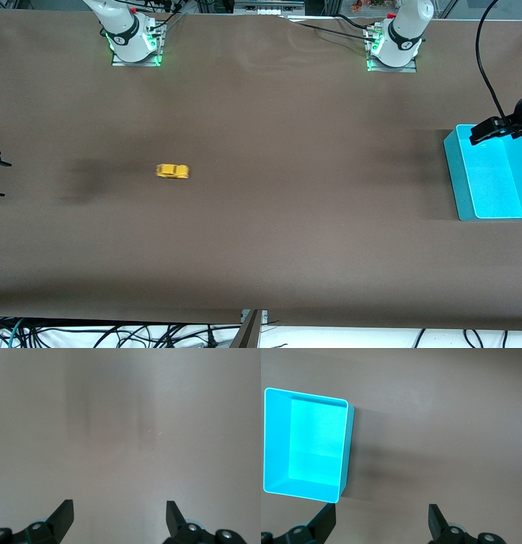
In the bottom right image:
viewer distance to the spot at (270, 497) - 61.0 centimeters.
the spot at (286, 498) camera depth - 60.9 centimeters.
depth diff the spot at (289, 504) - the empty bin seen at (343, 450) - 14.3 centimeters.
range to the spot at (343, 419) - 54.6 centimeters.
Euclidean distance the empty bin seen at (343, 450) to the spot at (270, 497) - 40.1 centimeters.
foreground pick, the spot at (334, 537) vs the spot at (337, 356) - The spot at (337, 356).
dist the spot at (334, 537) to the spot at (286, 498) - 24.3 centimeters.
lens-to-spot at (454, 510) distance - 59.2 centimeters.
